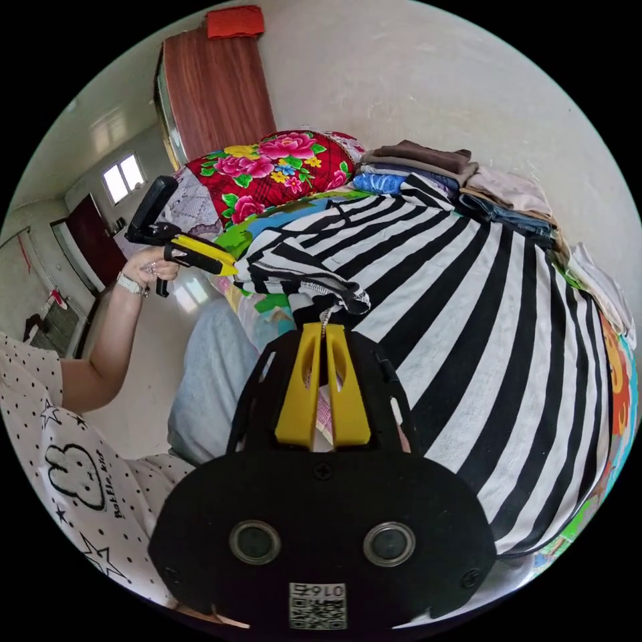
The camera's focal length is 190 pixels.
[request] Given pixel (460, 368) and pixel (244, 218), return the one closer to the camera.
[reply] Pixel (460, 368).
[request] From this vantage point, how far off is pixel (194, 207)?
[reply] 51.4 centimetres.
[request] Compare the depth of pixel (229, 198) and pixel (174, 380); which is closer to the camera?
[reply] Pixel (229, 198).
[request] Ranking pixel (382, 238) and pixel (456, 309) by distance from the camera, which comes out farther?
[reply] Pixel (382, 238).
